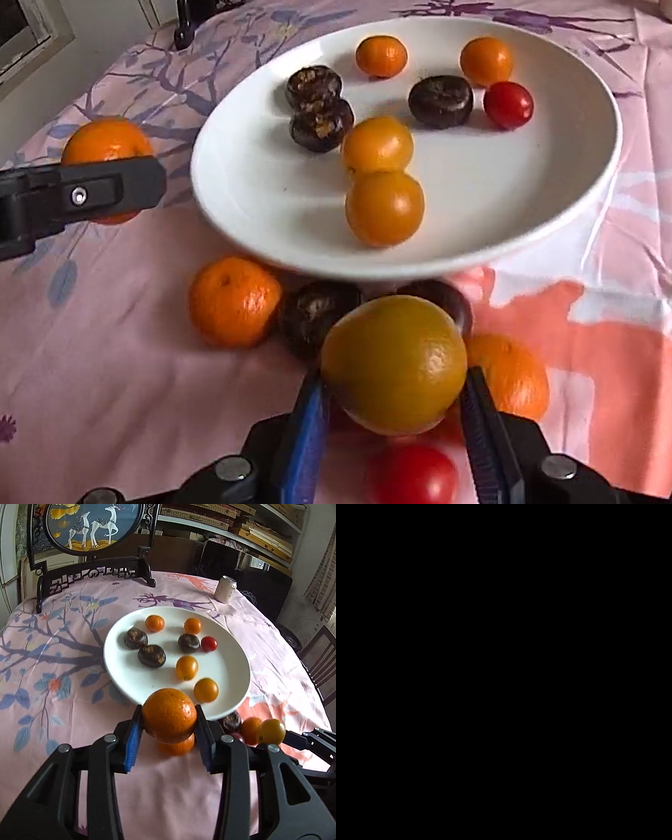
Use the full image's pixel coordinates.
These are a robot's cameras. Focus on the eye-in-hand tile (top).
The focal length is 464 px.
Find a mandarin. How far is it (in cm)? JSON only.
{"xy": [232, 301], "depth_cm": 19.0}
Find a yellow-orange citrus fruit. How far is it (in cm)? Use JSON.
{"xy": [396, 364], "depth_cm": 10.3}
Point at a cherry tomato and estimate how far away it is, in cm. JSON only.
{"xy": [508, 104], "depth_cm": 25.6}
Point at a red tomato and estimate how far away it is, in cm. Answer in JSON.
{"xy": [414, 482], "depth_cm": 13.8}
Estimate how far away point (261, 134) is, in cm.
29.8
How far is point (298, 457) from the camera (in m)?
0.08
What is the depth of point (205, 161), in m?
0.26
